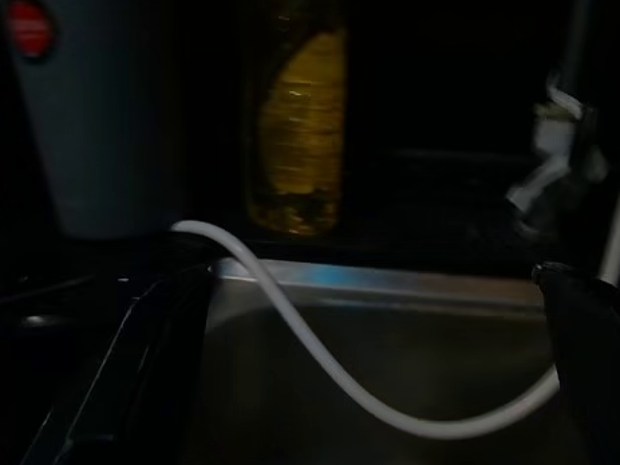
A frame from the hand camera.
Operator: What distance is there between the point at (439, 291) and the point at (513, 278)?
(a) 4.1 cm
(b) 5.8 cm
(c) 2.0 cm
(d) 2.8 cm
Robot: b
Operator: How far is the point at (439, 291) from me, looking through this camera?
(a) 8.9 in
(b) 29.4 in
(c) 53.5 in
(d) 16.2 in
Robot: d
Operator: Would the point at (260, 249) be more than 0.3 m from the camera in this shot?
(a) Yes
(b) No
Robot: a
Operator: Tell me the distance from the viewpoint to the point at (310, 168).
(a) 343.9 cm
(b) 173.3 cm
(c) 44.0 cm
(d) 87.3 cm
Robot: c
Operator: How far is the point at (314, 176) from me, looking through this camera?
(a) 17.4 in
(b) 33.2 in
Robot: a
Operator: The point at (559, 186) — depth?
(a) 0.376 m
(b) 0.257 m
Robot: a
